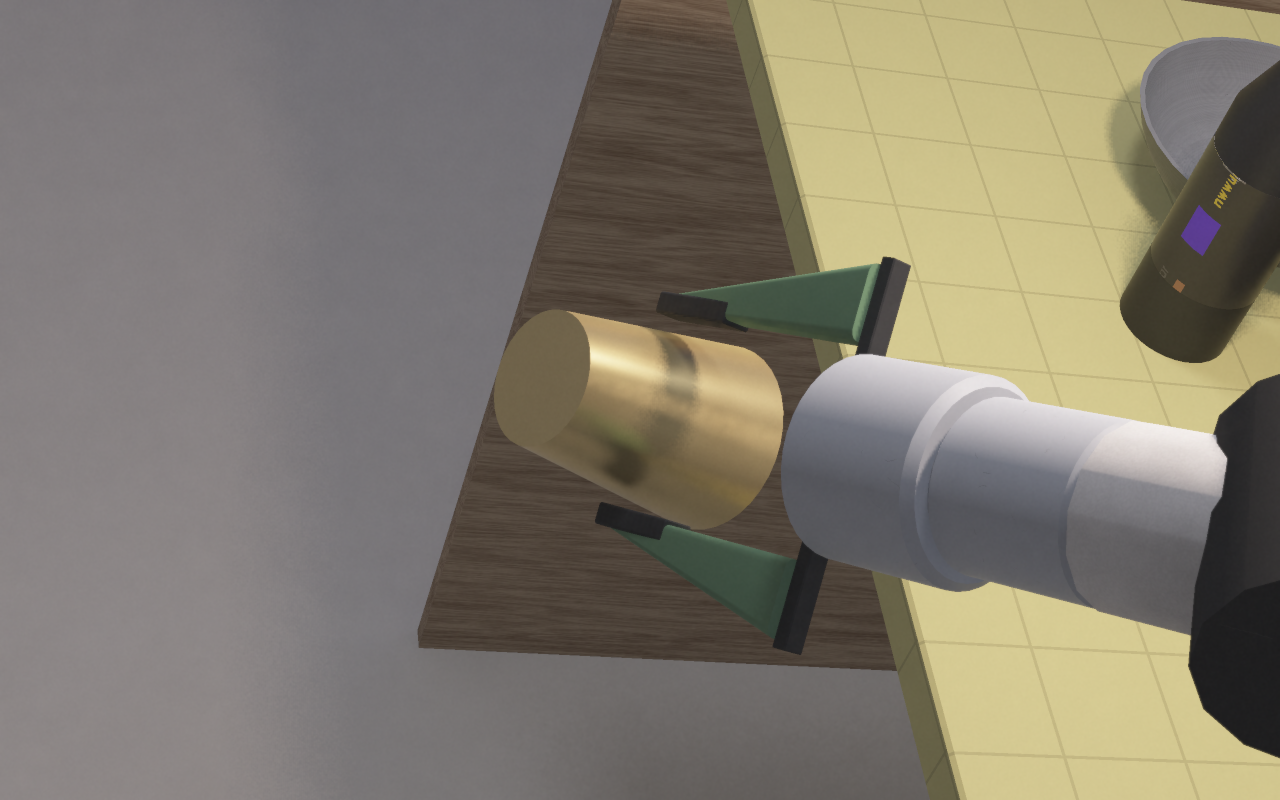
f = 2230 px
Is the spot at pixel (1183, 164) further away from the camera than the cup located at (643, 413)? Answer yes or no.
yes
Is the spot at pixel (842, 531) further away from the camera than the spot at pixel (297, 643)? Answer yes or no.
no
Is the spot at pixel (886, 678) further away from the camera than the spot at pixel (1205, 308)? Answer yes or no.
yes
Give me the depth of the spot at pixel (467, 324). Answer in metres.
2.34
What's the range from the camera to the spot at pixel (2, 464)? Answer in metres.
2.06
